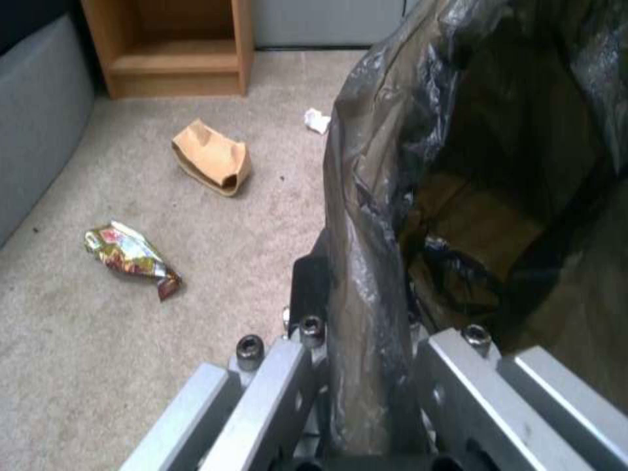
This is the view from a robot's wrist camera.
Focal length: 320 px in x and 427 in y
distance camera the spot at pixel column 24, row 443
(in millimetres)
384 millimetres

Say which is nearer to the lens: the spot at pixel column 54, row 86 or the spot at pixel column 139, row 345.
The spot at pixel column 139, row 345

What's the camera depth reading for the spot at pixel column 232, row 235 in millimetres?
603 millimetres

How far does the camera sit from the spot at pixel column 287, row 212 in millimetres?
642 millimetres

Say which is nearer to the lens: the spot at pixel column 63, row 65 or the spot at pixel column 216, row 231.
The spot at pixel column 216, row 231

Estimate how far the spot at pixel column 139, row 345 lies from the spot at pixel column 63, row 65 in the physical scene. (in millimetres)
577 millimetres

